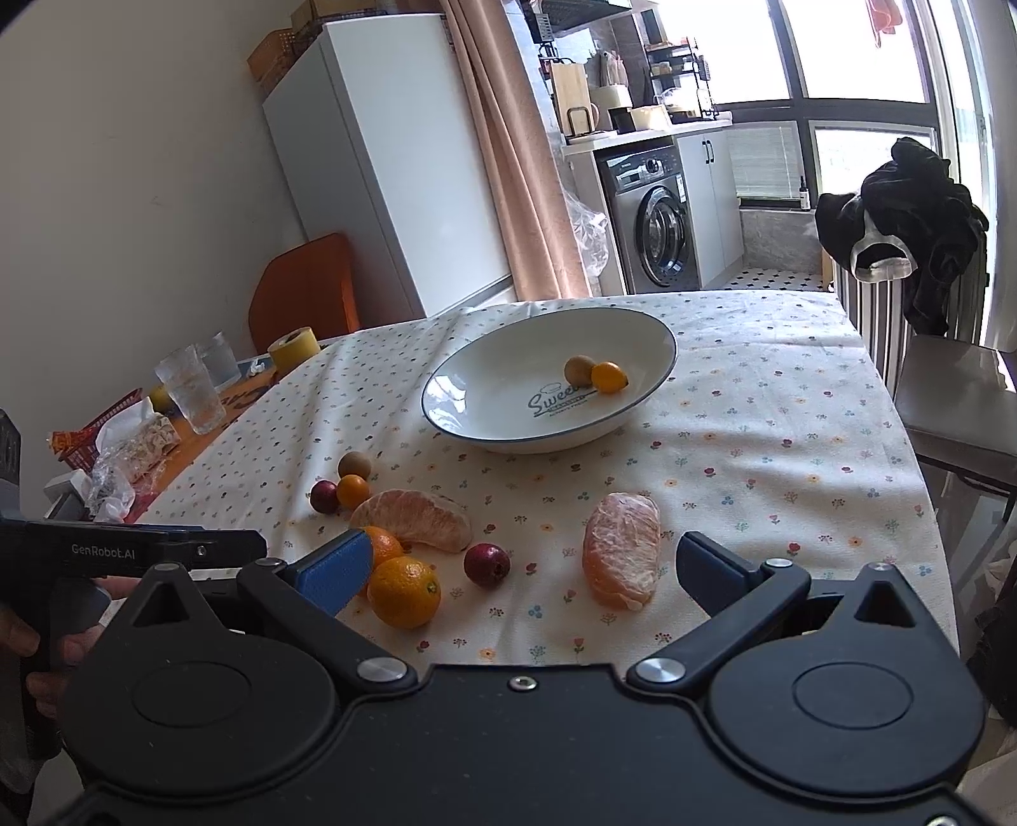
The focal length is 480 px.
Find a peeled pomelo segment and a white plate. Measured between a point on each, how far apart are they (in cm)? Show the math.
Peeled pomelo segment: pixel (623, 528), depth ≈ 23.8 cm
White plate: pixel (503, 394), depth ≈ 41.9 cm
Difference across the image ≈ 10.5 cm
Depth difference = 41.9 − 23.8 = 18.1 cm
Total distance = √(difference across the image² + depth difference²) = √(10.5² + 18.1²) = 20.9 cm
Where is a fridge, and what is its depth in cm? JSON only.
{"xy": [368, 119], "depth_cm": 94.5}
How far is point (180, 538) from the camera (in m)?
0.17
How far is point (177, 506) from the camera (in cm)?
42.3
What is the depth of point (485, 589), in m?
0.25
